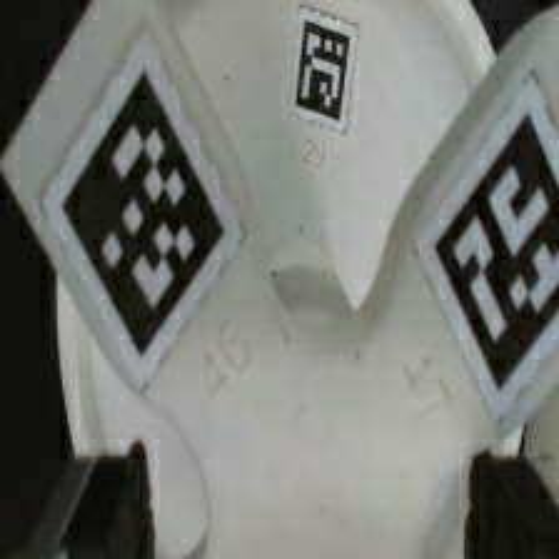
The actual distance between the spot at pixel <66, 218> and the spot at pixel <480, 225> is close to 69 mm.
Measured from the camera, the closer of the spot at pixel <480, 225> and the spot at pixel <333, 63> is the spot at pixel <480, 225>.
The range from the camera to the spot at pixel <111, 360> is 73 mm.
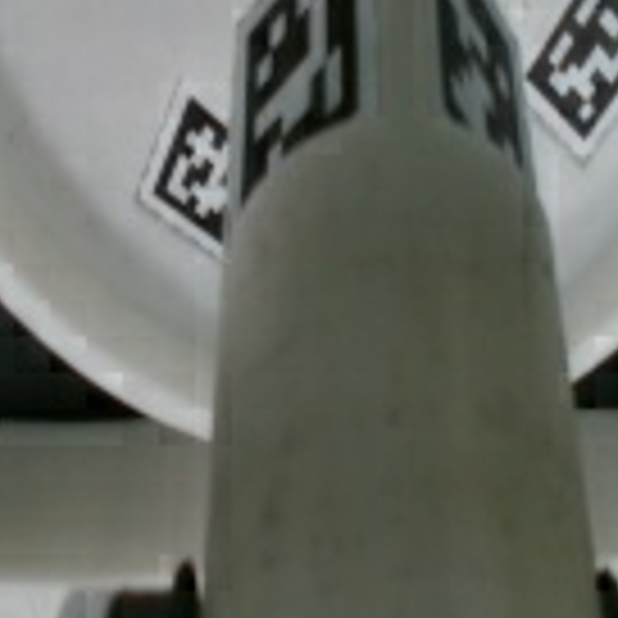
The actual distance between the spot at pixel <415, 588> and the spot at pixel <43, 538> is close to 157 mm.
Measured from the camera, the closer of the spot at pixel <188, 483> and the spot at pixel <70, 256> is the spot at pixel <70, 256>.
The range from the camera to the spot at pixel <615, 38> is 157 mm.
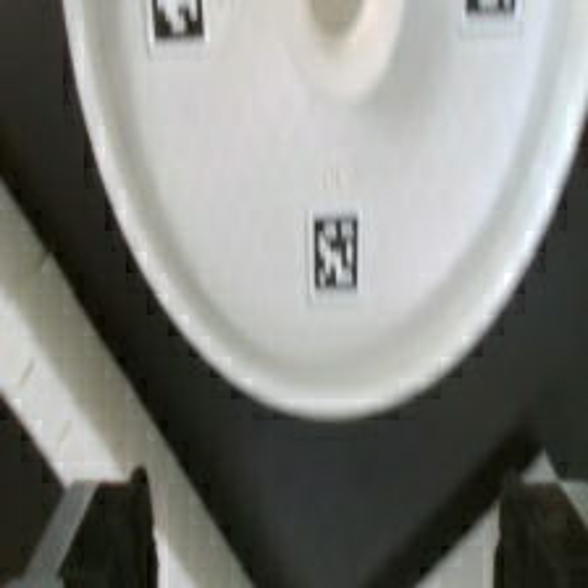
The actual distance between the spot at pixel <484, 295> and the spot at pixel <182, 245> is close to 132 mm.
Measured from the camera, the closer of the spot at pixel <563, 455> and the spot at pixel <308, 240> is the spot at pixel <308, 240>.
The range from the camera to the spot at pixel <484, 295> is 180 mm.
